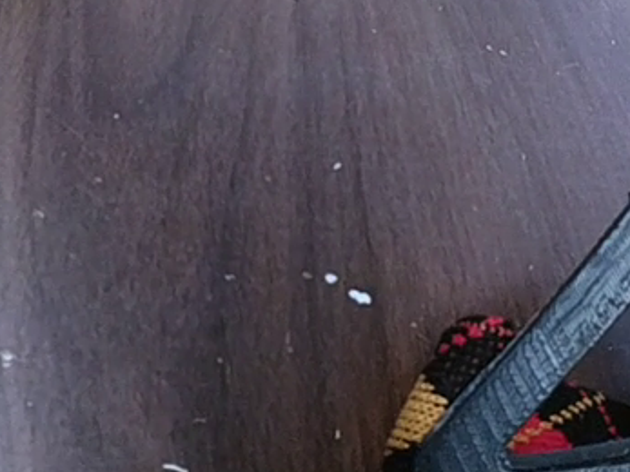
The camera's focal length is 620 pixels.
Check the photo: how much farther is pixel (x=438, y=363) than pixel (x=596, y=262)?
About 3.7 centimetres further away.
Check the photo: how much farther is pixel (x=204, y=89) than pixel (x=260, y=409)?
About 2.9 centimetres further away.
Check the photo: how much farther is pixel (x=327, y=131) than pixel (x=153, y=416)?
About 4.5 centimetres further away.
